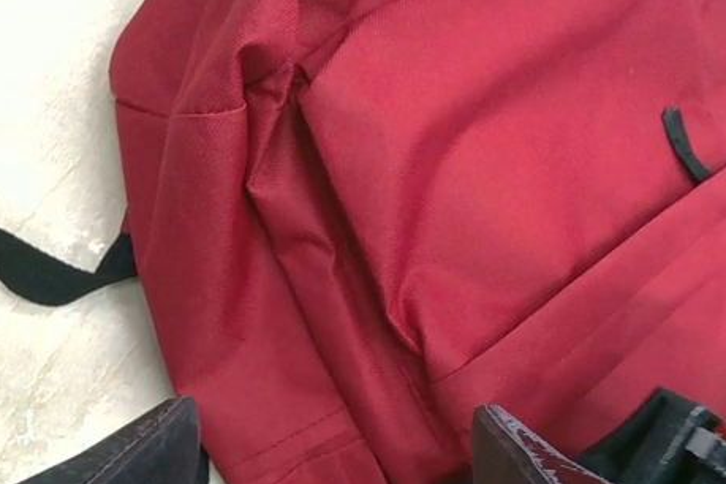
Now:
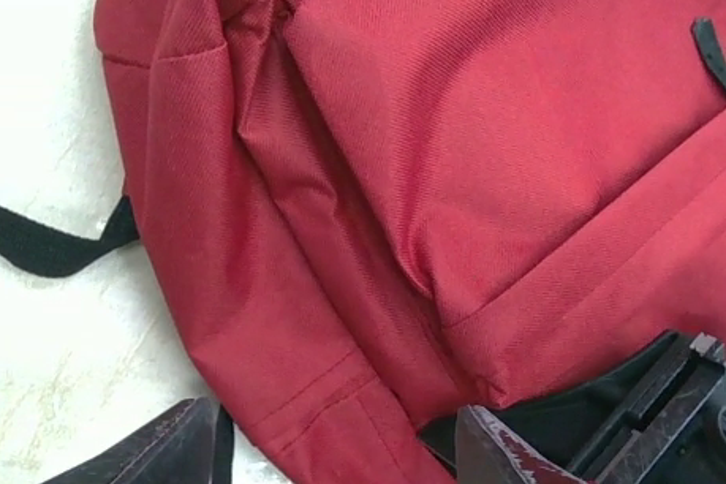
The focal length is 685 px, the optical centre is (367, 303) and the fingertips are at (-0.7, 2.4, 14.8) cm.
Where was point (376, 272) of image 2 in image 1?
[367, 329]
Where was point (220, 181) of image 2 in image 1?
[226, 231]
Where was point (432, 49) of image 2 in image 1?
[434, 123]
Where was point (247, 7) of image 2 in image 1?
[269, 74]
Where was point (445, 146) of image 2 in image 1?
[438, 212]
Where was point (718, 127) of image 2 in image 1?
[685, 207]
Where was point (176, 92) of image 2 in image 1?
[193, 146]
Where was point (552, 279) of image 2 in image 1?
[532, 339]
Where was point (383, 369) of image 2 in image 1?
[366, 424]
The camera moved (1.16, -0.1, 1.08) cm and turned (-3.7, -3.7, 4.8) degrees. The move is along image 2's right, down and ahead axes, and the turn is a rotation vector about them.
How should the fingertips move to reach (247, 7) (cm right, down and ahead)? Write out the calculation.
Same point in image 1: (269, 74)
Lens distortion: small
Without the rotation = (269, 74) rotated by (3.7, 3.7, -4.8) degrees = (291, 33)
Shift in x = 291 - 247 = 44 px
Pixels from centre = 291 - 367 = -76 px
Depth = (focal length * move right - pixels from centre * move ahead) / shift = (685 * 1.16 - (-76) * 1.08) / 44 = (794.6 - (-82.08)) / 44 = 876.68 / 44 = 19.9 cm
Right of the camera = (x - centre x) * depth / focal length = (247 - 367) * 19.9 / 685 = -3.5 cm
Down from the camera = (y - centre y) * depth / focal length = (7 - 303) * 19.9 / 685 = -8.6 cm
From the fingertips = (right, down, depth) - fingertips = (-3.5, -8.6, 19.9) - (-0.7, 2.4, 14.8) = (-2.8, -11.0, 5.1) cm
Is that point where the fingertips would close? no
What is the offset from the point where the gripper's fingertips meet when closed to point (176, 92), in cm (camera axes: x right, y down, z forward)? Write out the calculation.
Same point in image 1: (193, 146)
Lens distortion: small
Without the rotation = (193, 146) rotated by (3.7, 3.7, -4.8) degrees = (223, 115)
Shift in x = 223 - 176 = 47 px
Pixels from centre = 223 - 367 = -144 px
Depth = (focal length * move right - pixels from centre * move ahead) / shift = (685 * 1.16 - (-144) * 1.08) / 47 = (794.6 - (-155.52)) / 47 = 950.12 / 47 = 20.2 cm
Right of the camera = (x - centre x) * depth / focal length = (176 - 367) * 20.2 / 685 = -5.6 cm
Down from the camera = (y - centre y) * depth / focal length = (92 - 303) * 20.2 / 685 = -6.2 cm
From the fingertips = (right, down, depth) - fingertips = (-5.6, -6.2, 20.2) - (-0.7, 2.4, 14.8) = (-4.9, -8.6, 5.4) cm
Is that point where the fingertips would close? no
